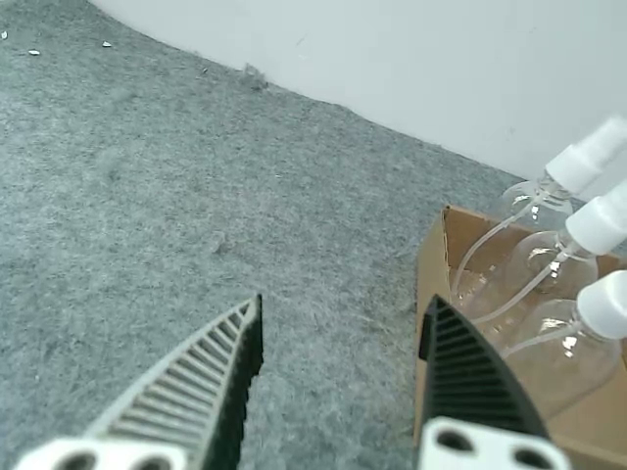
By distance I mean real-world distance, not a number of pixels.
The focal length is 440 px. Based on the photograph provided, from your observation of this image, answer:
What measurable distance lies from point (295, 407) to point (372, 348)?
72 millimetres

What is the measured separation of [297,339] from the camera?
11.65 inches

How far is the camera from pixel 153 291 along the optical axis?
29.1 centimetres

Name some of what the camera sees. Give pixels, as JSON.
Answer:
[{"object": "box", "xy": [431, 263]}]

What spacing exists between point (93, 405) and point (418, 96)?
17.68 inches

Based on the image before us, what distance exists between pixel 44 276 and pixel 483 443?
27.6cm

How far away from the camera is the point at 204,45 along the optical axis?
0.538m

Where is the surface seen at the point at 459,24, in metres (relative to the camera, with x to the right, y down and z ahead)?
(0.155, -0.210, 0.451)

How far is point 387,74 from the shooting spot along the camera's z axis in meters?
0.512

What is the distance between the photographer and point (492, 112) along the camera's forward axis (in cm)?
50.1

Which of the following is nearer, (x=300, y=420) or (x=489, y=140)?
(x=300, y=420)

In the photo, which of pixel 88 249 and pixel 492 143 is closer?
pixel 88 249

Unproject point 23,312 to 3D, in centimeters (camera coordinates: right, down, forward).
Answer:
(-16.4, 4.6, 25.8)

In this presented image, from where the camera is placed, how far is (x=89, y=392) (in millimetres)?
241

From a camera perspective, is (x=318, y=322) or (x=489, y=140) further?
(x=489, y=140)

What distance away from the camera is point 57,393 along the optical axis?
0.237 m

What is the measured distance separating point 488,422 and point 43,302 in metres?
0.261

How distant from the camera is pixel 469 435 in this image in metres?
0.080
